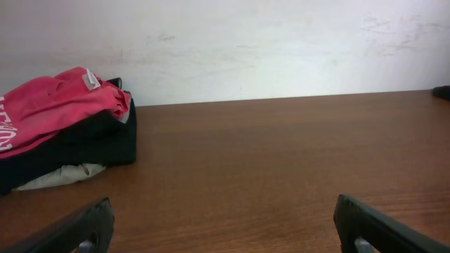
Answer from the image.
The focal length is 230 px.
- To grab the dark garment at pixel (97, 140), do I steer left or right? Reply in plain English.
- Measured against the claw, the dark garment at pixel (97, 140) lies left.
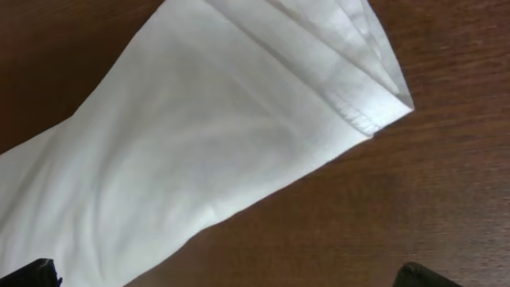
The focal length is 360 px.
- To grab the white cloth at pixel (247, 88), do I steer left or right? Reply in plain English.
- Measured against the claw, the white cloth at pixel (247, 88) lies right.
